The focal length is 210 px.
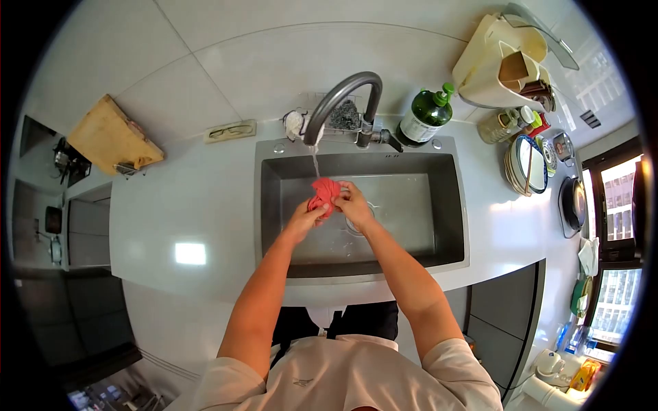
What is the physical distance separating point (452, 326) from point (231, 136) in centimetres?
76.5

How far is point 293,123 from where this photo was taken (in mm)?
486

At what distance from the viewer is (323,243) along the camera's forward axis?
77.8 cm

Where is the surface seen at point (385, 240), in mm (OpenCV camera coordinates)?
(130, 74, 458)

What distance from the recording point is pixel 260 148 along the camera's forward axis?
62.1 centimetres

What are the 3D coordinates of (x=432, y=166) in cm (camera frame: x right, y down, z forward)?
(39.9, -15.5, 72.4)

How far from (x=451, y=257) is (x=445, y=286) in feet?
2.543

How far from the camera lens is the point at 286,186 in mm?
817

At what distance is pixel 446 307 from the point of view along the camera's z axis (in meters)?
0.320

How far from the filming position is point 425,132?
499mm

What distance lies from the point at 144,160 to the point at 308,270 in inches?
30.07

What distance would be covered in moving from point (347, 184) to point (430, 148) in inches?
12.38

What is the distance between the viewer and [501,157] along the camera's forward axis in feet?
1.946

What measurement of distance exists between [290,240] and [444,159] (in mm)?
573

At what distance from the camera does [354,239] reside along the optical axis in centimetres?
77.9

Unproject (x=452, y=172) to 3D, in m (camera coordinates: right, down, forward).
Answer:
(0.418, -0.116, 0.609)

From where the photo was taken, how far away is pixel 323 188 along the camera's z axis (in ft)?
1.843

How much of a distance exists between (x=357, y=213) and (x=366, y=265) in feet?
1.048
